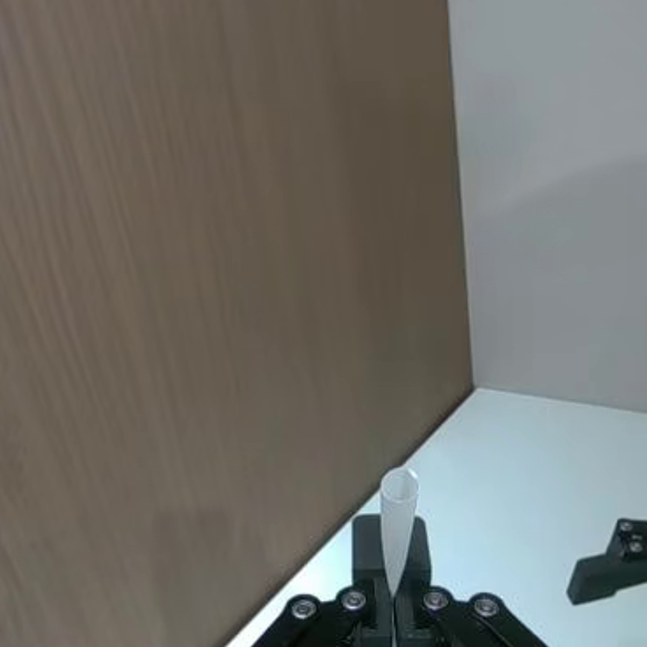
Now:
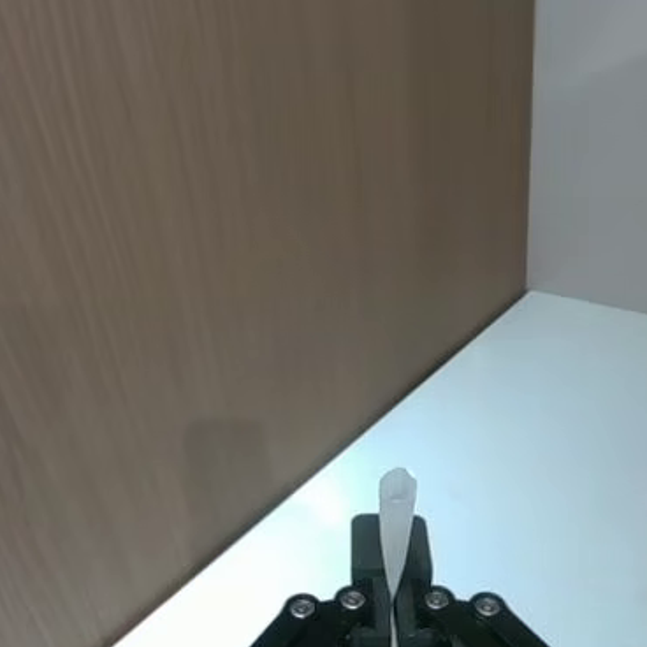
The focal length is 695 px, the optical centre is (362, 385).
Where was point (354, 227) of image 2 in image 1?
[308, 354]
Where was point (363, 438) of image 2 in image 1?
[329, 542]
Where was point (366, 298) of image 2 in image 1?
[323, 413]
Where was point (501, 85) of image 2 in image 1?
[433, 214]
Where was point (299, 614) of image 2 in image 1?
on the gripper
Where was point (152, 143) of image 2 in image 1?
[127, 309]
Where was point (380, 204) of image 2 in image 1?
[331, 331]
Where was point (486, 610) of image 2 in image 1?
on the gripper
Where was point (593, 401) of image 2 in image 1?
[538, 491]
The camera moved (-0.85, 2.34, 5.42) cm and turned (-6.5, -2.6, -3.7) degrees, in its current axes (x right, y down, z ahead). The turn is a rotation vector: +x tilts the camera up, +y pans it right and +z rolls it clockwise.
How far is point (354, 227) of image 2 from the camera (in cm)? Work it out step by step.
In image 1: (308, 354)
Lens distortion: small
Corrected for the turn = (308, 354) rotated by (6.5, 2.6, 3.7) degrees = (344, 272)
Shift in y = 272 − 227 = 45 px
Pixels from centre = 272 − 385 = -113 px
Depth = (focal length × move down − pixels from centre × move ahead) / shift = (695 × 2.34 − (-113) × 5.42) / 45 = (1626.3 − (-612.46)) / 45 = 2238.76 / 45 = 49.8 cm
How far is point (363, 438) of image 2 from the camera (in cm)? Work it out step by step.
In image 1: (329, 542)
Lens distortion: small
Corrected for the turn = (329, 542) rotated by (6.5, 2.6, 3.7) degrees = (354, 459)
Shift in y = 459 − 438 = 21 px
Pixels from centre = 459 − 385 = 74 px
Depth = (focal length × move down − pixels from centre × move ahead) / shift = (695 × 2.34 − 74 × 5.42) / 21 = (1626.3 − 401.08) / 21 = 1225.22 / 21 = 58.3 cm
